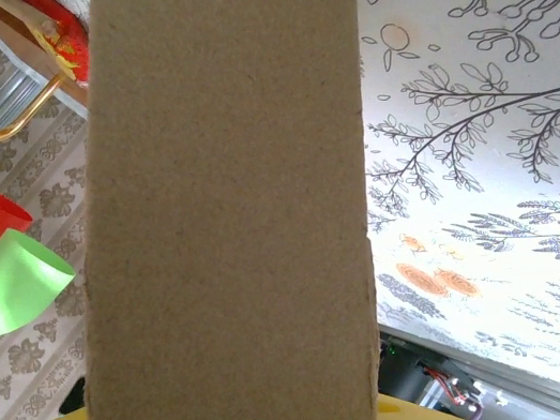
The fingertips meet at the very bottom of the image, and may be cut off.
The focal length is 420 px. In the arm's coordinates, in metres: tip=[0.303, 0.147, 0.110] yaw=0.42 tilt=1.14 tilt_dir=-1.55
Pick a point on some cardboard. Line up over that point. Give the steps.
Cardboard: pixel (233, 329)
Where the gripper would land: (506, 76)
Error right in the image: about -0.014 m
Error up in the image: about 0.036 m (measured in the arm's xy plane; from this camera angle, the point appears below the landing spot)
Image right, in the arm's axes = (cos(yaw), sin(yaw)) = (cos(0.42), sin(0.42)) = (0.913, 0.408)
Image up, in the arm's axes = (-sin(yaw), cos(yaw)) = (-0.408, 0.913)
Move = error right * image right + error up * image up = -0.014 * (0.913, 0.408) + 0.036 * (-0.408, 0.913) = (-0.027, 0.027) m
Target = tip + move = (0.303, 0.147) + (-0.027, 0.027) = (0.276, 0.174) m
Length of the move = sqrt((-0.027)^2 + 0.027^2) = 0.038 m
Lined up before moving (within 0.02 m)? 0.038 >= 0.02, so no
